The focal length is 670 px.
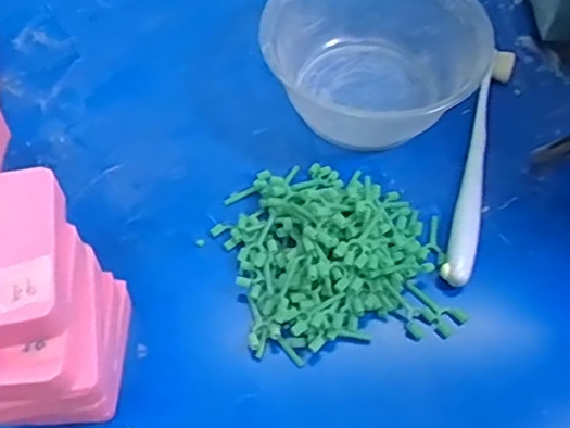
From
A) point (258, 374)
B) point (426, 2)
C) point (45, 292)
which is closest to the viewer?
point (45, 292)

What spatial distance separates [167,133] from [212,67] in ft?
0.22

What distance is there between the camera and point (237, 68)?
469mm

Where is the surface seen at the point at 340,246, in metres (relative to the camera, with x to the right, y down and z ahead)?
(0.029, 0.017, 0.359)

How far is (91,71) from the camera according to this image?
0.46m

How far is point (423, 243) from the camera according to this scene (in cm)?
39.0

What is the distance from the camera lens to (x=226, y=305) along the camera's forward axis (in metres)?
0.37

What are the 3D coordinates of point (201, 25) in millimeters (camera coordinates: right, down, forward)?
(-62, -139, 497)

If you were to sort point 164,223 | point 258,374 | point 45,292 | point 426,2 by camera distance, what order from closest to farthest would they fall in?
point 45,292 → point 258,374 → point 164,223 → point 426,2

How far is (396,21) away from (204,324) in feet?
0.80

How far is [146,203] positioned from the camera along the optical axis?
1.327 feet

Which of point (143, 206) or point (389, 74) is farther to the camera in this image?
point (389, 74)

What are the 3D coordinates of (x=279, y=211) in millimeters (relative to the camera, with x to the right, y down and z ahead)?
(-3, -2, 383)

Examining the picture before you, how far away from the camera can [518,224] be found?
1.304 feet

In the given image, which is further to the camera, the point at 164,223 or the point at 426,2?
the point at 426,2

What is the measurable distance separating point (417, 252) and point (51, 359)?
0.21 m

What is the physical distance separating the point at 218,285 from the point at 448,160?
6.60 inches

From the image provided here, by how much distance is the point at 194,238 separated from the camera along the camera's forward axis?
39.1cm

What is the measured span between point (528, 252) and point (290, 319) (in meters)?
0.14

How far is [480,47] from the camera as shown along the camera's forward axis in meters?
0.42

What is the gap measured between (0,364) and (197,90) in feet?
0.84

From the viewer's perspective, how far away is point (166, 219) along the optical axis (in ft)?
1.31

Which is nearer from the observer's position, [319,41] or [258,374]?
[258,374]
